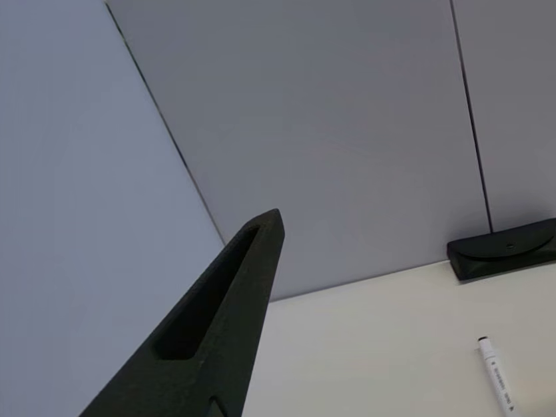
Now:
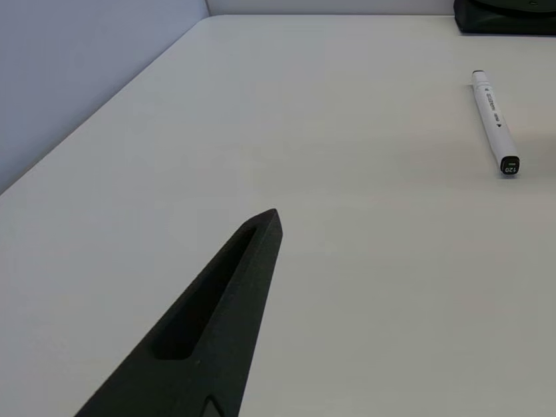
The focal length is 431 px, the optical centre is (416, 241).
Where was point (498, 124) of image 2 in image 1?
[510, 406]
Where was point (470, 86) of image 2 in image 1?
[478, 351]
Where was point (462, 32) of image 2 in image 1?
[459, 280]
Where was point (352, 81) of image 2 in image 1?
[383, 365]
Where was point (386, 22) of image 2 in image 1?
[396, 281]
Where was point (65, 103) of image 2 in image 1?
out of view
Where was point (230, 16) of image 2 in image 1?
[272, 302]
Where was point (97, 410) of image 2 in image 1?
on the gripper
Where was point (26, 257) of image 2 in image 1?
out of view
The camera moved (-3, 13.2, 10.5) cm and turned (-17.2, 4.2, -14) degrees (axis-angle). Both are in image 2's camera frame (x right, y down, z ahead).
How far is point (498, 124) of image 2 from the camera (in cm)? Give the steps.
In image 1: (510, 406)
Lens distortion: small
With the camera's turn undone = (510, 406) rotated by (17.2, -4.2, 14) degrees = (448, 282)
Disparity in y = 282 - 124 = 158 px
Pixels from centre = 282 - 241 = 41 px
Depth = (focal length · move down - pixels from centre · move ahead) / disparity = (431 · 13.2 - 41 · 10.5) / 158 = (5689.2 - 430.5) / 158 = 5258.7 / 158 = 33.3 cm
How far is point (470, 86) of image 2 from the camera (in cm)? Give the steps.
In image 1: (478, 351)
Lens distortion: small
With the camera's turn undone = (478, 351) rotated by (17.2, -4.2, 14) degrees = (433, 228)
Disparity in y = 228 - 86 = 142 px
Pixels from centre = 228 - 241 = -13 px
Depth = (focal length · move down - pixels from centre · move ahead) / disparity = (431 · 13.2 - (-13) · 10.5) / 142 = (5689.2 - (-136.5)) / 142 = 5825.7 / 142 = 41.0 cm
